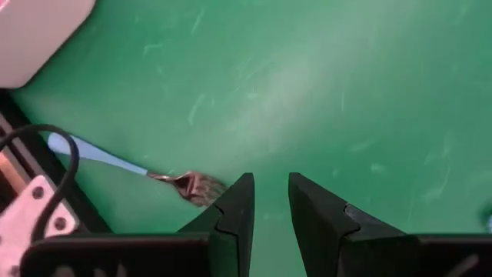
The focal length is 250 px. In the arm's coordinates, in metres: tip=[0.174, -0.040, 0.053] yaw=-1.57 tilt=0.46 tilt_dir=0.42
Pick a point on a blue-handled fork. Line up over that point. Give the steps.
Blue-handled fork: pixel (201, 188)
Where the gripper would land: (282, 174)
Offset right in the image ≈ -0.058 m
Offset up in the image ≈ -0.011 m
Image right, in the arm's axes = (cos(yaw), sin(yaw)) = (cos(-1.57), sin(-1.57)) = (0.001, -1.000)
Image up, in the arm's axes = (-sin(yaw), cos(yaw)) = (1.000, 0.001)
Move = offset right × image right + offset up × image up = -0.058 × (0.001, -1.000) + (-0.011) × (1.000, 0.001) = (-0.011, 0.058) m
Goal = tip + move = (0.174, -0.040) + (-0.011, 0.058) = (0.163, 0.018) m
Distance to move = √((-0.011)² + 0.058²) = 0.059 m
Lined up to begin with (within 0.02 m)? 0.059 ≥ 0.02, so no
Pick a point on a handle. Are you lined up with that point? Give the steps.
Handle: pixel (91, 153)
Where the gripper would land: (282, 174)
Offset right in the image ≈ -0.156 m
Offset up in the image ≈ 0.015 m
Image right, in the arm's axes = (cos(yaw), sin(yaw)) = (cos(-1.57), sin(-1.57)) = (0.001, -1.000)
Image up, in the arm's axes = (-sin(yaw), cos(yaw)) = (1.000, 0.001)
Move = offset right × image right + offset up × image up = -0.156 × (0.001, -1.000) + 0.015 × (1.000, 0.001) = (0.015, 0.156) m
Goal = tip + move = (0.174, -0.040) + (0.015, 0.156) = (0.189, 0.116) m
Distance to move = √(0.015² + 0.156²) = 0.157 m
Lined up (within 0.02 m)? 0.157 ≥ 0.02, so no
